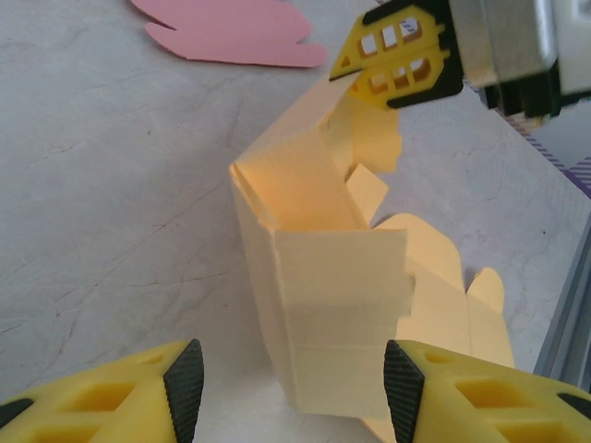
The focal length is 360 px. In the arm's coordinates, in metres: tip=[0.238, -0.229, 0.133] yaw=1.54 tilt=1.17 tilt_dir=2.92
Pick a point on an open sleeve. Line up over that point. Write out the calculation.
Open sleeve: pixel (323, 296)
Going straight down, the gripper lands at: (196, 431)
Error right in the image ~ 0.014 m
Error up in the image ~ 0.024 m
Image right, in the arm's axes = (cos(yaw), sin(yaw)) = (cos(1.54), sin(1.54)) = (0.031, 1.000)
Image up, in the arm's axes = (-sin(yaw), cos(yaw)) = (-1.000, 0.031)
Move = error right * image right + error up * image up = 0.014 * (0.031, 1.000) + 0.024 * (-1.000, 0.031) = (-0.024, 0.015) m
New position = tip + move = (0.238, -0.229) + (-0.024, 0.015) = (0.214, -0.214) m
Distance to move = sqrt((-0.024)**2 + 0.015**2) = 0.028 m
Already lined up (within 0.02 m)? 0.028 >= 0.02, so no
